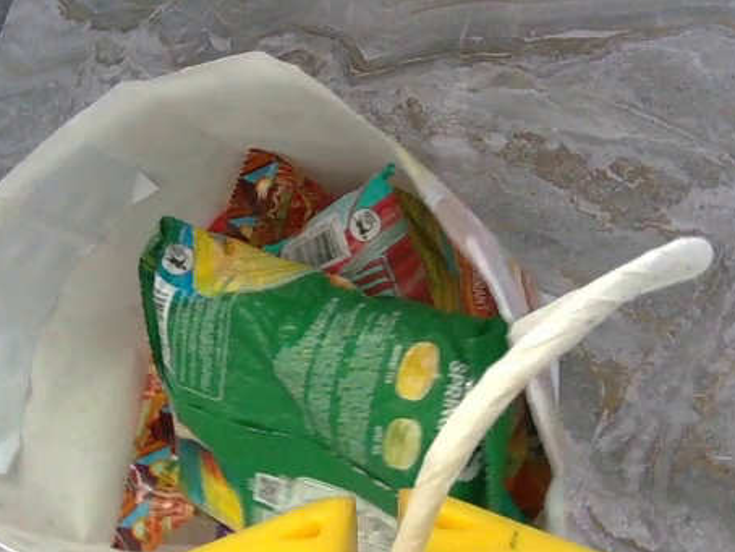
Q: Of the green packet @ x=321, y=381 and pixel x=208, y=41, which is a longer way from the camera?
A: pixel x=208, y=41
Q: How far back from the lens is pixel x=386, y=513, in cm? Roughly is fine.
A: 19 centimetres
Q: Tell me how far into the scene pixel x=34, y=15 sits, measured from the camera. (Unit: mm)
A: 718 millimetres
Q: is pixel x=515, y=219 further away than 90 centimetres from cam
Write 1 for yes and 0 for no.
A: 0
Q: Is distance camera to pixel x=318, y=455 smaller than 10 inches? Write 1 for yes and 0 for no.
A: 1
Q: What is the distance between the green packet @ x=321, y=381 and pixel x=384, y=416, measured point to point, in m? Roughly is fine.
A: 0.02 metres
